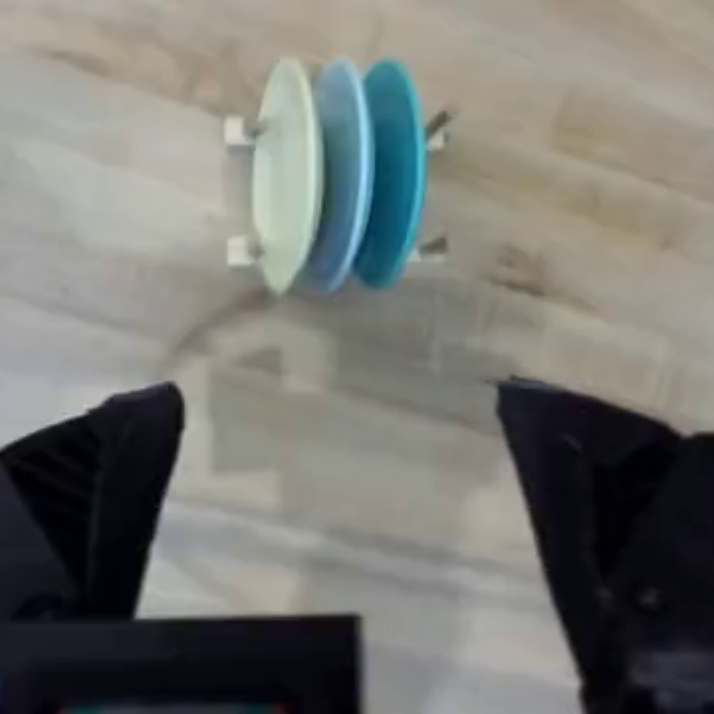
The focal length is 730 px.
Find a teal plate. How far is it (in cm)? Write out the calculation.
Position in the image: (391, 169)
Edges: (386, 285), (398, 61)
Size in the image = sqrt((398 - 386)^2 + (285 - 61)^2) = 224 px
Actual size ≈ 10.3 cm
Depth = focal length * actual size / size in the image = 730 * 10.3 / 224 = 33.6 cm
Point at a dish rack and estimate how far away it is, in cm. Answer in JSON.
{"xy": [238, 250], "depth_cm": 40.9}
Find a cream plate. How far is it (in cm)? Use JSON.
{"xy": [284, 177], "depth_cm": 35.9}
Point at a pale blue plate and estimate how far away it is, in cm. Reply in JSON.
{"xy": [338, 177], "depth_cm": 32.5}
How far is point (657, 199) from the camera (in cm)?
46.0
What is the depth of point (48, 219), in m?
0.408
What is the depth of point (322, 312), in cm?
43.3
